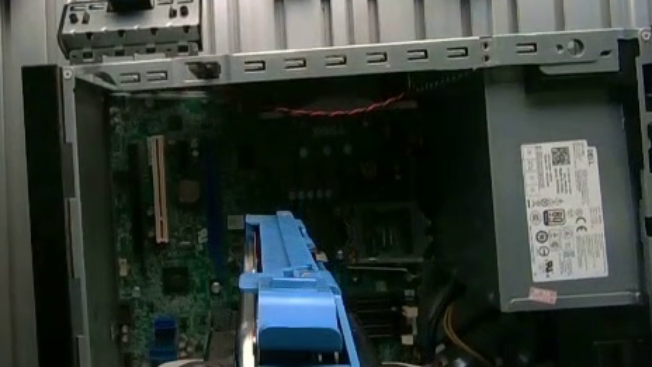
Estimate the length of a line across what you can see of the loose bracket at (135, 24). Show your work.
Physical span ≈ 8.9 cm
Endpoints: (58, 30), (200, 19)
Span in the image = √((200 - 58)² + (30 - 19)²) = 142 px
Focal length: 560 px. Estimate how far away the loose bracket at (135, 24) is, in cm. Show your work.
Depth = focal length × physical span / span in the image = 560 × 8.9 / 142 = 35.1 cm
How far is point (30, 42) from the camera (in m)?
0.482
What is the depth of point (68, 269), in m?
0.303
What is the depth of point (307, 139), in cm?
45.3
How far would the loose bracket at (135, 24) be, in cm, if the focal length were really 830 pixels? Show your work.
Depth = focal length × physical span / span in the image = 830 × 8.9 / 142 = 52.0 cm
